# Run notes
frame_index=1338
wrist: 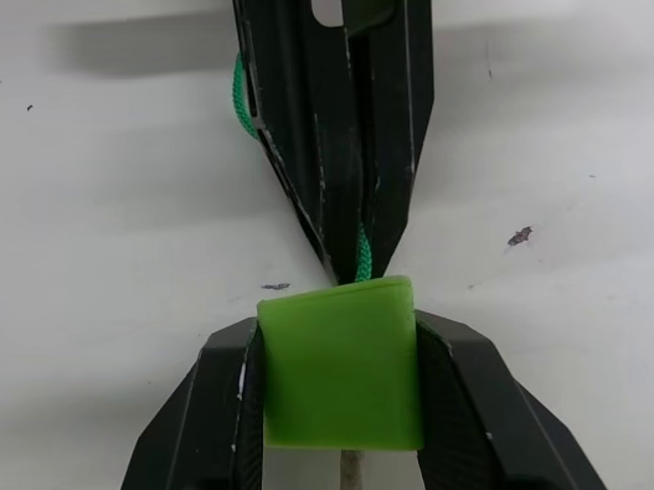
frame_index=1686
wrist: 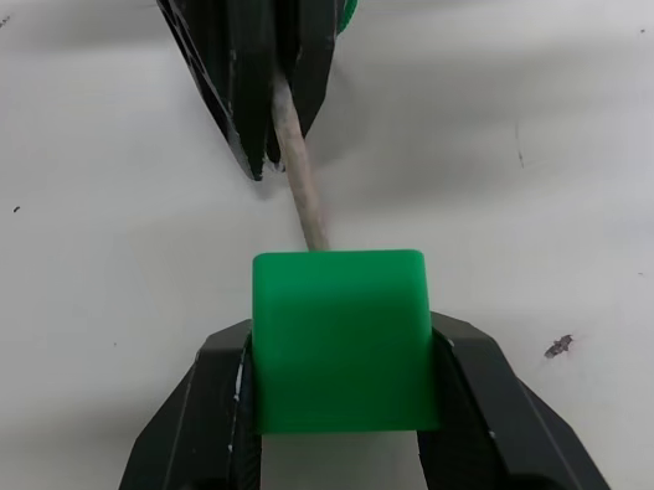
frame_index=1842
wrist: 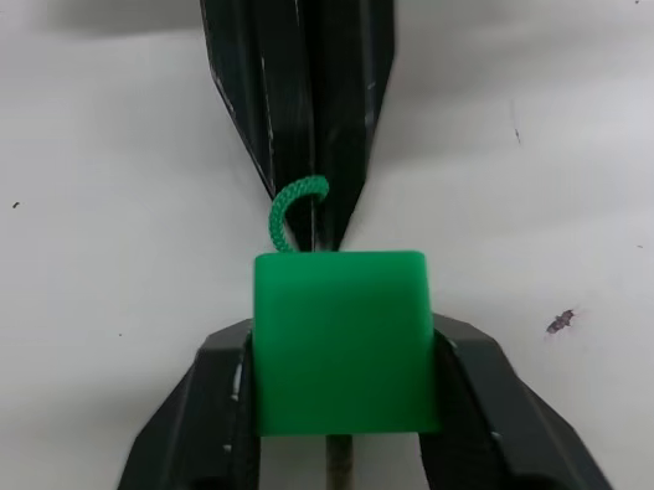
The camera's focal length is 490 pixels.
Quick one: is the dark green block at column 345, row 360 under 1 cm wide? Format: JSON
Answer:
{"value": false}
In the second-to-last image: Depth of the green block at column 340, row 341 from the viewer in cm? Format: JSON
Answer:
{"value_cm": 7.7}
